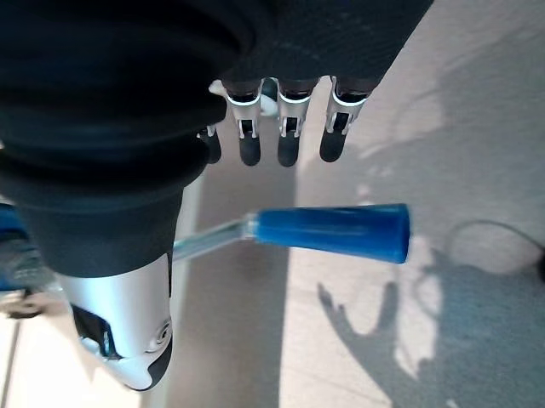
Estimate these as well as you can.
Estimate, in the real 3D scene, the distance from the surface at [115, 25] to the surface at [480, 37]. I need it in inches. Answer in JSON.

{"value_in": 22}

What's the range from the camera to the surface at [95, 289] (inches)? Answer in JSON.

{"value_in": 3}

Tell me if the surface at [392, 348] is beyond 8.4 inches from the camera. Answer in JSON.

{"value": true}

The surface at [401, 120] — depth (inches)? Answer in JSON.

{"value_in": 17}

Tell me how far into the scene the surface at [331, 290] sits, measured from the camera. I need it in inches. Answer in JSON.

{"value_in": 18}

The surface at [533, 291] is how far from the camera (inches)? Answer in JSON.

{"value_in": 13}

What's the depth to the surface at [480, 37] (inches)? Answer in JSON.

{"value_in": 16}

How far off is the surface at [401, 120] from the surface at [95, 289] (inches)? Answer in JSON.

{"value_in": 19}

